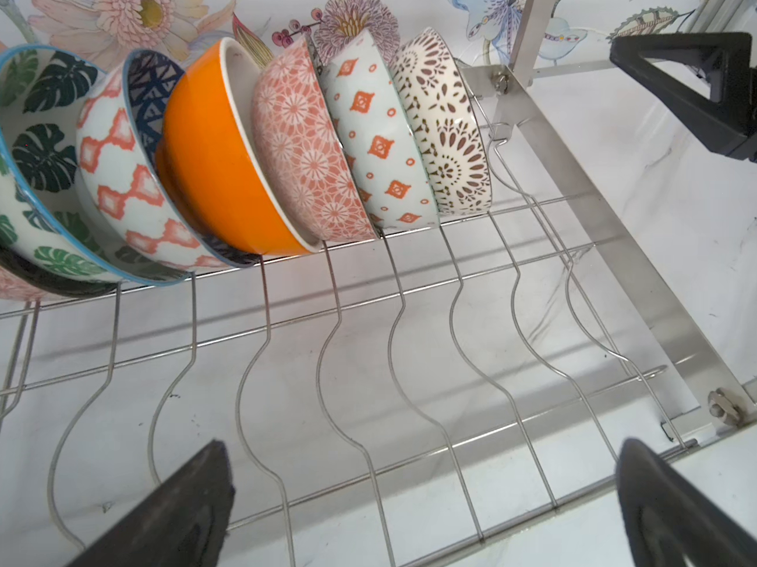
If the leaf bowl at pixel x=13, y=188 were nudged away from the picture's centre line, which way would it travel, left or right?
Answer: Left
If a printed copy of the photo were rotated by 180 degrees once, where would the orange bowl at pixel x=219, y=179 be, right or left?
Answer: Right
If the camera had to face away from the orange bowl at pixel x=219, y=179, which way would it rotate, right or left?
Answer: Right
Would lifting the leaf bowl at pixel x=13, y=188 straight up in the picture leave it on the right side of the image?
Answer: No
